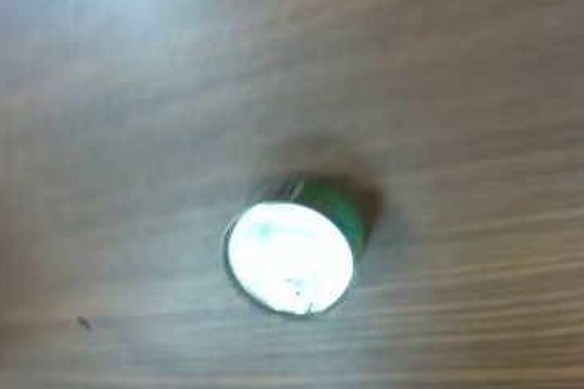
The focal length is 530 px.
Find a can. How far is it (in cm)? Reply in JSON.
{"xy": [295, 236], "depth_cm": 26.9}
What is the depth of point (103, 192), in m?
0.333
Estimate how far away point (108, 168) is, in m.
0.321
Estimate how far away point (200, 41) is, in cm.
26.2
